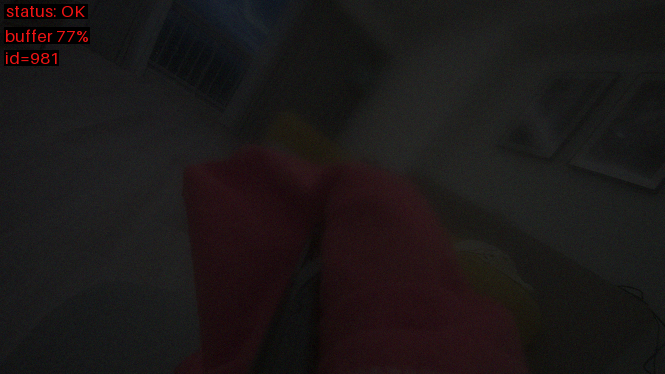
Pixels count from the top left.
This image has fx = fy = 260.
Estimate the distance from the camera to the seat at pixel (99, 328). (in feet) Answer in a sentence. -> I'd say 1.0 feet.
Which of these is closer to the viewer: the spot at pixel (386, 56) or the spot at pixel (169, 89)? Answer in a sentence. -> It looks like the spot at pixel (169, 89) is nearer.
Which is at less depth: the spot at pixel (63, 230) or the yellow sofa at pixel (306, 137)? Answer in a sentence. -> The spot at pixel (63, 230) sits closer.
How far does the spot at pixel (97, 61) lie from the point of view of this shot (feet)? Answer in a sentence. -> It's roughly 8.3 feet from the lens.
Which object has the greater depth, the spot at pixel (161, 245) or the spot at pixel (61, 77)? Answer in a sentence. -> The spot at pixel (61, 77) is deeper.
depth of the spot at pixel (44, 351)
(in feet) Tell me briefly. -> 0.9 feet, roughly.
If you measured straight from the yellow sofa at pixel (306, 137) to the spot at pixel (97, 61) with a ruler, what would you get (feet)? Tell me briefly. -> 7.4 feet
